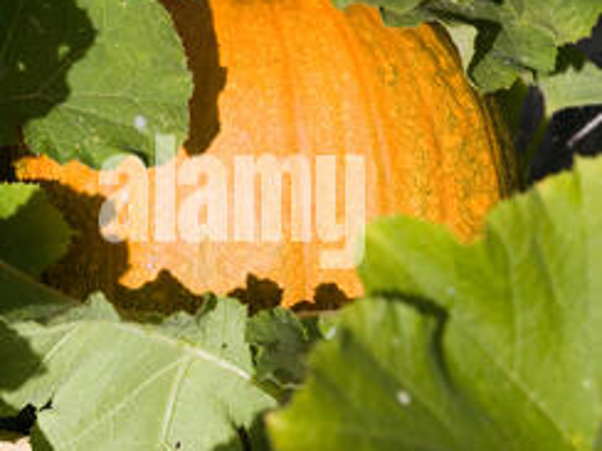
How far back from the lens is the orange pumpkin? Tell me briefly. About 119.3 cm.
